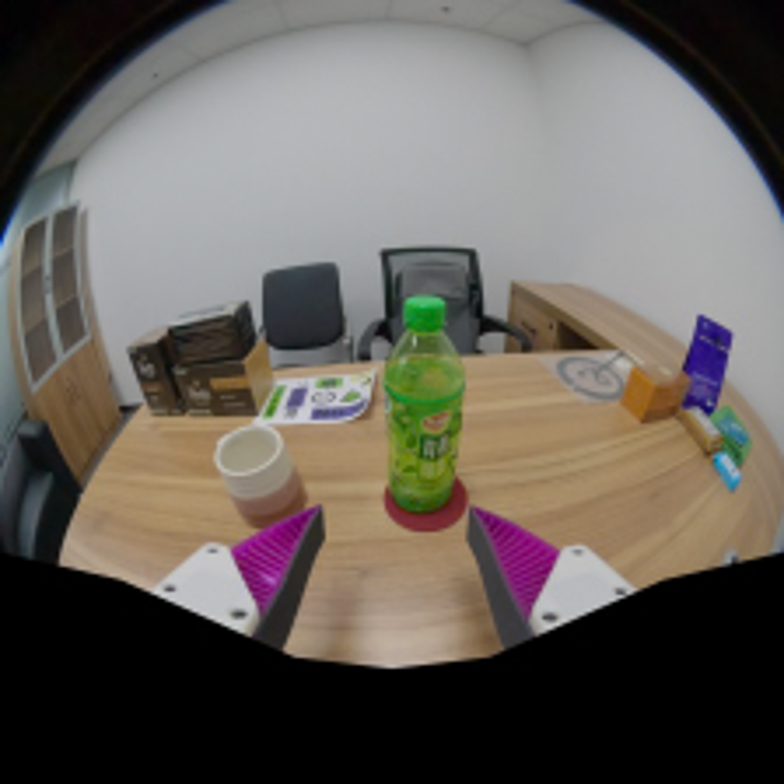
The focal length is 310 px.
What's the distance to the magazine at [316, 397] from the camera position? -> 49.2 cm, roughly.
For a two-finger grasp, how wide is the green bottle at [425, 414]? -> Roughly 5.5 cm.
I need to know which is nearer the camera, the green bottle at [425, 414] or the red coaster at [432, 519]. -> That would be the green bottle.
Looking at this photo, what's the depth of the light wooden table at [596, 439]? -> Its depth is about 36.3 cm.
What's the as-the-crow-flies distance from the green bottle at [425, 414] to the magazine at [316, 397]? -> 30.9 cm
